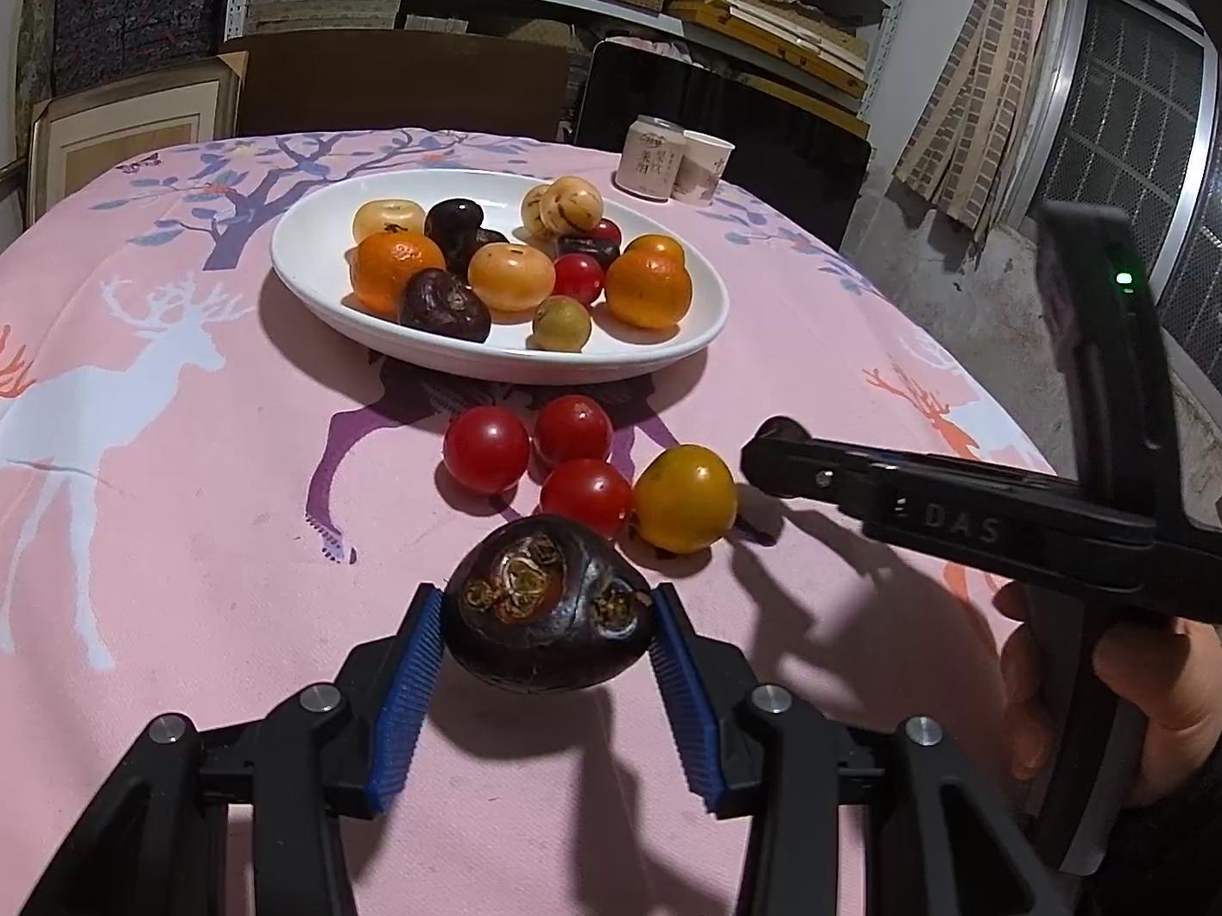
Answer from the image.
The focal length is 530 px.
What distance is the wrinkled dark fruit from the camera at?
106mm
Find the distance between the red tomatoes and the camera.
174mm
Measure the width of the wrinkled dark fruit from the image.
42mm
